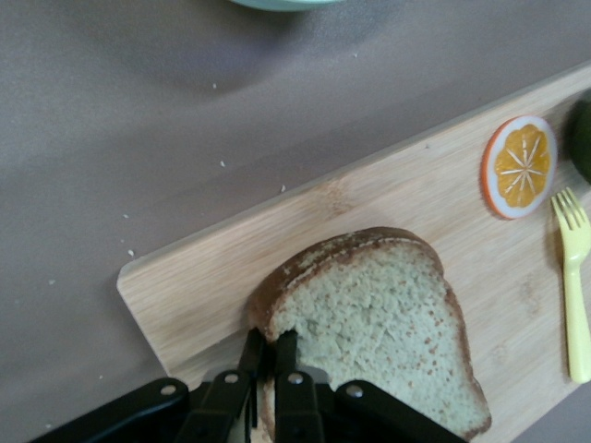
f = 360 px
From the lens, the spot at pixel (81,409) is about 15.7 cm away.
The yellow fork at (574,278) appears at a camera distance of 24.2 cm.
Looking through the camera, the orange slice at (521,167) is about 20.2 cm away.
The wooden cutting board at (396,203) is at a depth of 18.2 cm.
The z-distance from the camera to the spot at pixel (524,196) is 20.8 cm.
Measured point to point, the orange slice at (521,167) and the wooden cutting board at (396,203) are 8.3 cm apart.
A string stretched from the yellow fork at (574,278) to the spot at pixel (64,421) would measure 30.8 cm.
